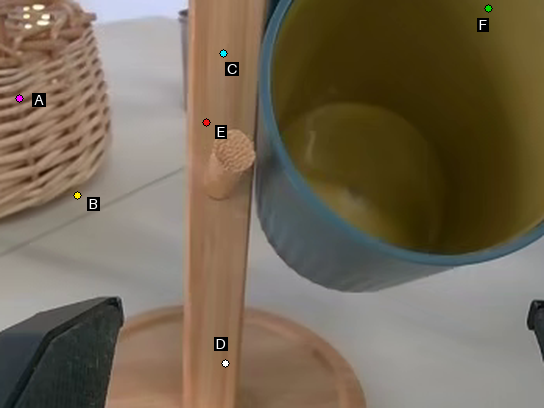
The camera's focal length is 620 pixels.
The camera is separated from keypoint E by 178mm.
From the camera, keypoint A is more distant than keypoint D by 127mm.
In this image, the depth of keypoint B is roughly 411mm.
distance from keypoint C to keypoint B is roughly 270mm
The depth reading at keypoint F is 157mm.
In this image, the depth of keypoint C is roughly 170mm.
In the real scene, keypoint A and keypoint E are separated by 209mm, point to point.
